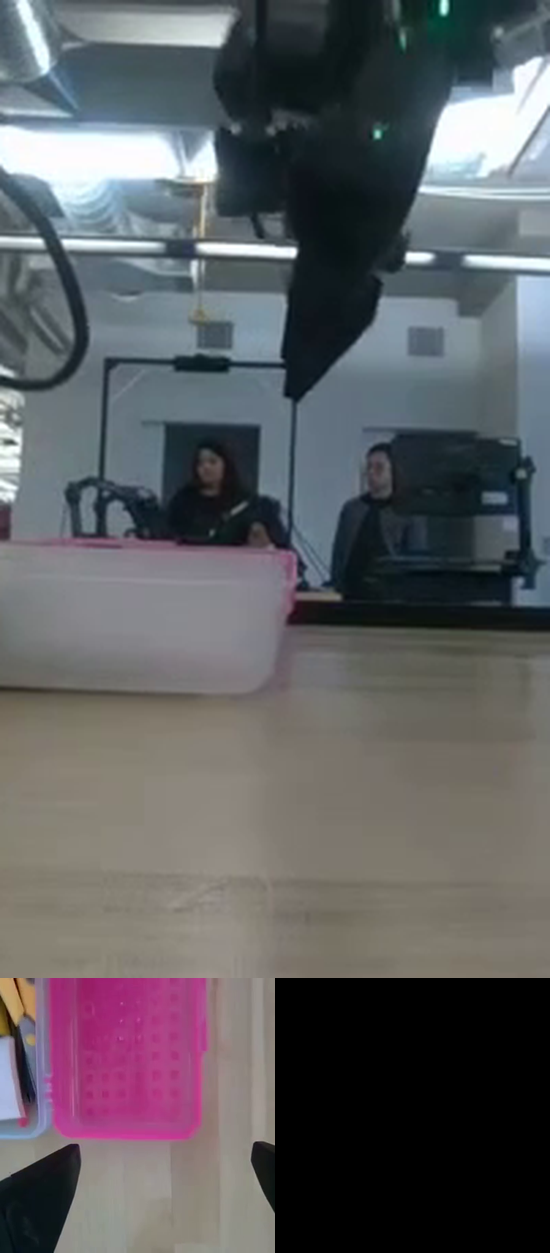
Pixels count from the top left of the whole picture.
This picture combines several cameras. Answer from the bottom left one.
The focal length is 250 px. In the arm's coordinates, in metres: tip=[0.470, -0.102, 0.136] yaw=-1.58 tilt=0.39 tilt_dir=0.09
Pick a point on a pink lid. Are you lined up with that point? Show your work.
Pink lid: at (123, 1063)
Spot straight below the gripper: (161, 1141)
Offset right in the picture ≈ -0.035 m
Offset up in the picture ≈ 0.073 m
Picture right, in the arm's axes = (cos(yaw), sin(yaw)) = (cos(-1.58), sin(-1.58)) = (-0.009, -1.000)
Picture up, in the arm's axes = (-sin(yaw), cos(yaw)) = (1.000, -0.009)
Move = offset right × picture right + offset up × picture up = -0.035 × (-0.009, -1.000) + 0.073 × (1.000, -0.009) = (0.073, 0.034) m
Goal = tip + move = (0.470, -0.102) + (0.073, 0.034) = (0.543, -0.068) m
Length of the move = √(0.073² + 0.034²) = 0.081 m
Lined up (within 0.02 m)? 0.081 ≥ 0.02, so no
